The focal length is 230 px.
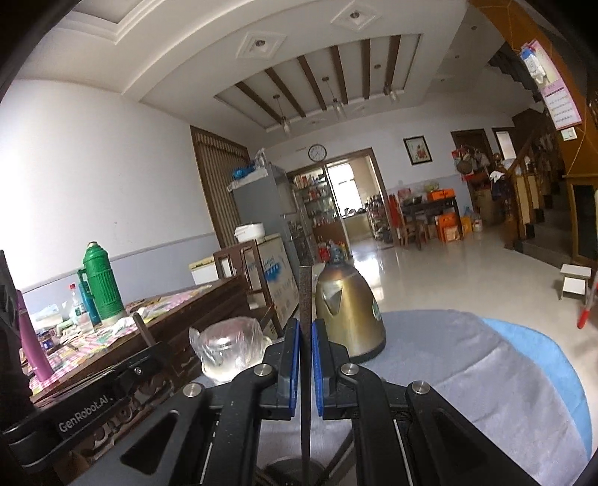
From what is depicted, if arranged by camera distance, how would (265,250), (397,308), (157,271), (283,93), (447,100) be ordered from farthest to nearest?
(447,100), (283,93), (265,250), (397,308), (157,271)

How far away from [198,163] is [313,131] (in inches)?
104.00

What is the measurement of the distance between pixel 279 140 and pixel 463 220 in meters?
3.759

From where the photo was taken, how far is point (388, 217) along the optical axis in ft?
13.546

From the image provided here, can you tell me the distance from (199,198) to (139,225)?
940 millimetres

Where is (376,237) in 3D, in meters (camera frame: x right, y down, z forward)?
(1.523, -0.540, 4.551)

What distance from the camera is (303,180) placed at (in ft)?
14.506

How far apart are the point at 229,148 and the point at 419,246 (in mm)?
3419

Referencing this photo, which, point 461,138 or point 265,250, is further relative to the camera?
point 461,138

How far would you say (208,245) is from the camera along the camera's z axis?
2.282 metres

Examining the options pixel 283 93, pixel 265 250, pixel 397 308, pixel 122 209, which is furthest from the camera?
pixel 283 93

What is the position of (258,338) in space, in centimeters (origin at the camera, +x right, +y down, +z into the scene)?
(-9.7, 16.4, 47.9)

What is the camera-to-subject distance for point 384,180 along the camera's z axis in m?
3.968

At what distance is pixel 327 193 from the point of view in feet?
14.402

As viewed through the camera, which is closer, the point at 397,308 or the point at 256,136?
the point at 397,308

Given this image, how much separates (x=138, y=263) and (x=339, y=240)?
3.671 m

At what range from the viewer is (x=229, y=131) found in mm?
2958

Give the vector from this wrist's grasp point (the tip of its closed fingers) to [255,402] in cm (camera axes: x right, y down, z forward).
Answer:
(-1.7, 1.0, -6.3)

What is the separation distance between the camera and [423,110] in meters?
3.314

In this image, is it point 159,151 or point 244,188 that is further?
point 244,188

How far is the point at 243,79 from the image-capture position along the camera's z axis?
1.802 meters

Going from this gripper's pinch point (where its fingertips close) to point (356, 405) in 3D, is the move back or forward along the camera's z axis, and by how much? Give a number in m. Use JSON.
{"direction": "back", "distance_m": 0.062}

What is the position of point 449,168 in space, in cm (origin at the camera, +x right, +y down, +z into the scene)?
(286.9, -186.5, 353.9)

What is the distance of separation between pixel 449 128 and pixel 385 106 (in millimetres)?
1394

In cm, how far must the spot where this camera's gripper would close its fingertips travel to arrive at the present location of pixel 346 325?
34.7

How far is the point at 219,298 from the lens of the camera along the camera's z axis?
79.0cm

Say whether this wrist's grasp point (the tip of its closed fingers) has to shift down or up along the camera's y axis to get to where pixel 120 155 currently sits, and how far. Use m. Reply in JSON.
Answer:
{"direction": "up", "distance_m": 0.904}
